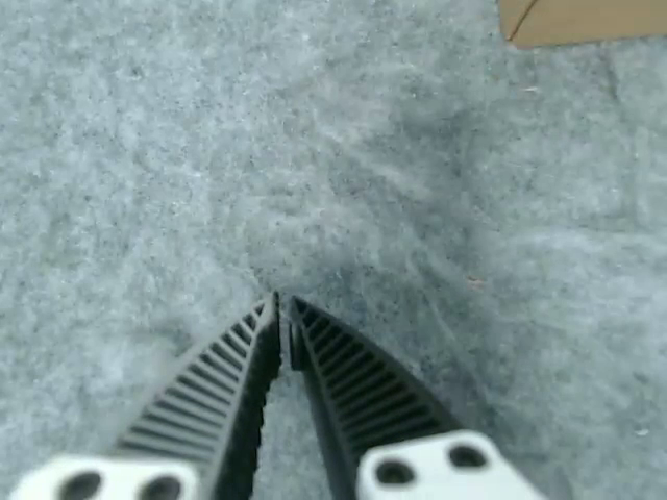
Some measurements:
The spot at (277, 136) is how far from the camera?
around 176 millimetres
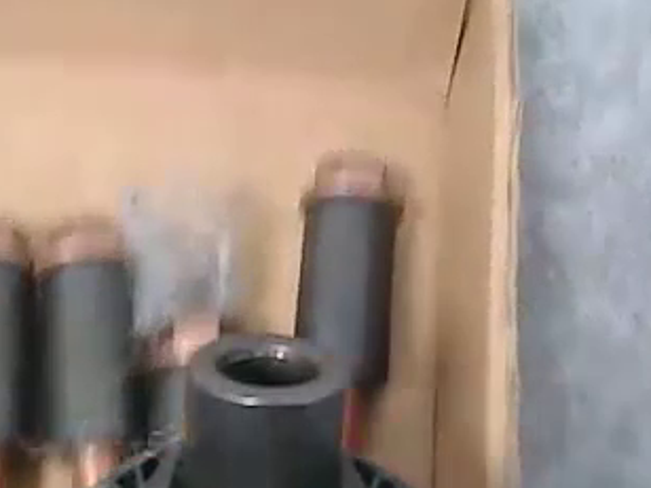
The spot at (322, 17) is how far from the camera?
around 202 millimetres
